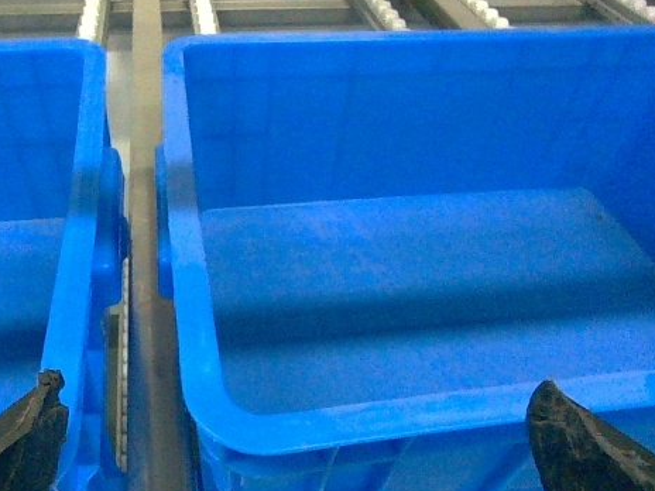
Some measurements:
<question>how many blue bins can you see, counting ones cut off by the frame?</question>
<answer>There are two blue bins in view.</answer>
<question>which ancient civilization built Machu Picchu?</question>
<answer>Machu Picchu was built by the Inca.</answer>
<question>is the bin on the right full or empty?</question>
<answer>Empty</answer>
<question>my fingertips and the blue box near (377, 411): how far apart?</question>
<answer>about 0.108 meters</answer>
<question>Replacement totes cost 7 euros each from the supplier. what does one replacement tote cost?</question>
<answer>One replacement tote costs 7 euros.</answer>
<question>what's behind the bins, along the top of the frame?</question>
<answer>Metal rails with white rollers</answer>
